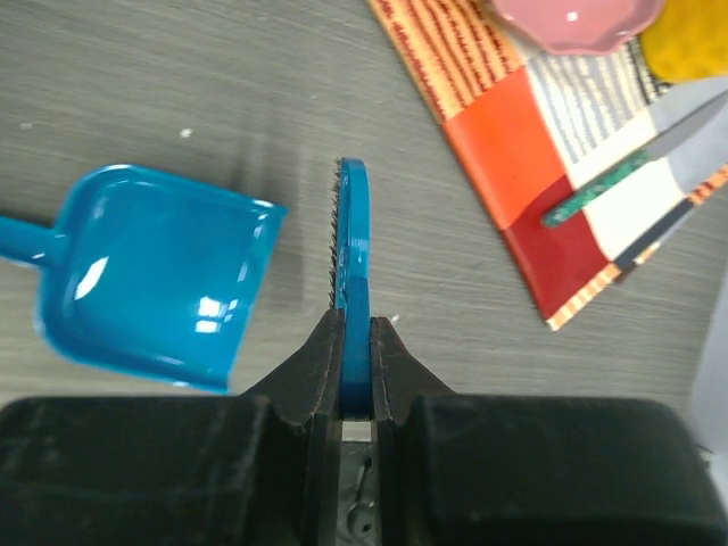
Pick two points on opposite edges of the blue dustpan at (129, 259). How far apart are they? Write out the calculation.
Real span ~ 11.6 cm
Edge pixels: (99, 366), (155, 170)
Apparent span = sqrt((155 - 99)**2 + (366 - 170)**2) = 204 px
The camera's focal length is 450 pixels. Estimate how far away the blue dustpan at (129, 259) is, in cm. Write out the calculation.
Distance from the camera = focal length * real span / apparent span = 450 * 11.6 / 204 = 25.6 cm
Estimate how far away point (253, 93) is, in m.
0.27
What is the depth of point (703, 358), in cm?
45.5
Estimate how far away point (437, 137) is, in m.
0.32
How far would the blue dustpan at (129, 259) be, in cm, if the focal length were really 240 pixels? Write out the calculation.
Distance from the camera = focal length * real span / apparent span = 240 * 11.6 / 204 = 13.6 cm
